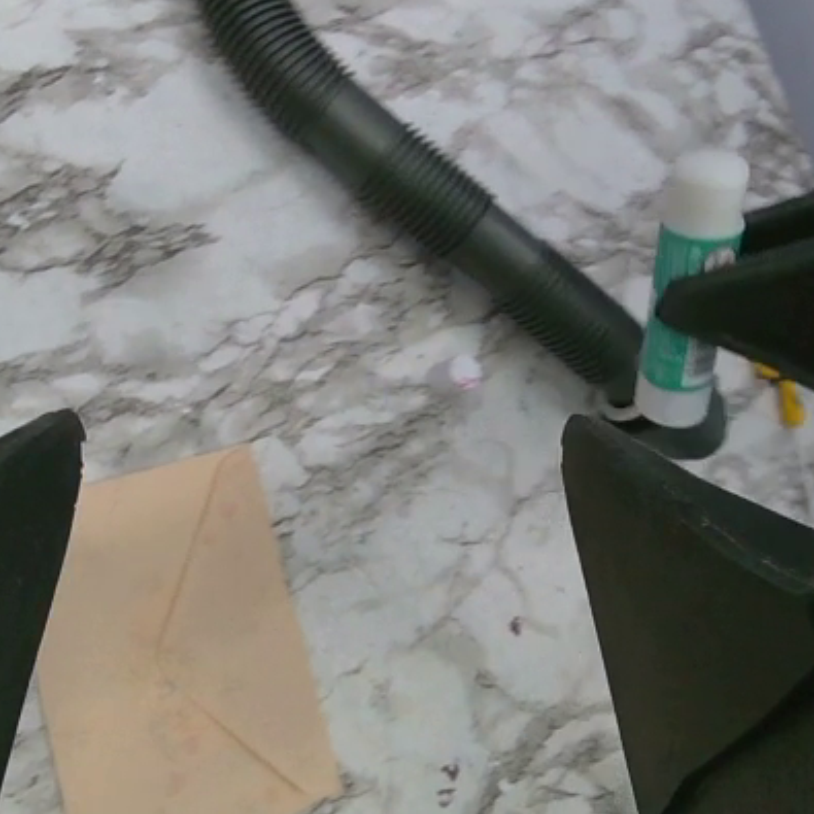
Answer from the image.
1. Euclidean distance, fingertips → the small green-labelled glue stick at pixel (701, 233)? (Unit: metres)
Close to 0.112 m.
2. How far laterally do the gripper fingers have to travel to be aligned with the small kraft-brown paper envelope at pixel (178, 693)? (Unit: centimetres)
From here, 6.9 cm left.
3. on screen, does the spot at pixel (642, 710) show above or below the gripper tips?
The spot at pixel (642, 710) appears below the gripper tips in the picture.
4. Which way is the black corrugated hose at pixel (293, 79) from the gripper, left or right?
The answer is left.
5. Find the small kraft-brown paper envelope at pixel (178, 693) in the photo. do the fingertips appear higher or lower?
In the photo, the fingertips appear higher than the small kraft-brown paper envelope at pixel (178, 693).
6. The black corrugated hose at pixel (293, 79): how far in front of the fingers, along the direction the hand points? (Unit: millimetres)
Around 277 mm to go.
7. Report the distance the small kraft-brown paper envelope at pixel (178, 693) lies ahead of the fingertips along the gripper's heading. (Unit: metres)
0.020 m from the fingertips.
